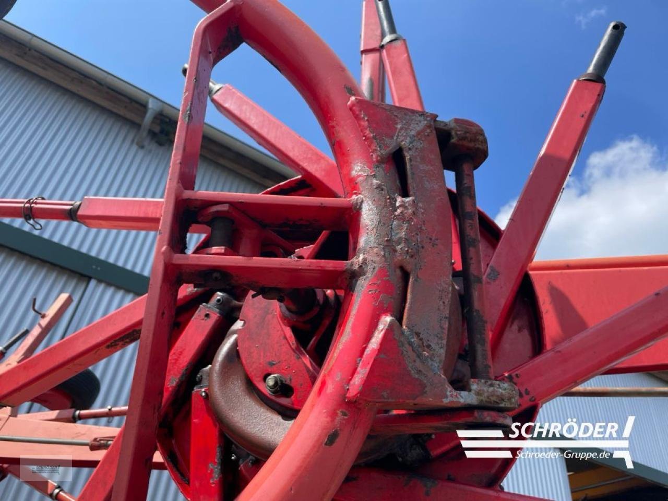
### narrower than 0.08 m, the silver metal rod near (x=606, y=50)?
Yes

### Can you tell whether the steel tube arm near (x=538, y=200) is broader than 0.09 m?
No

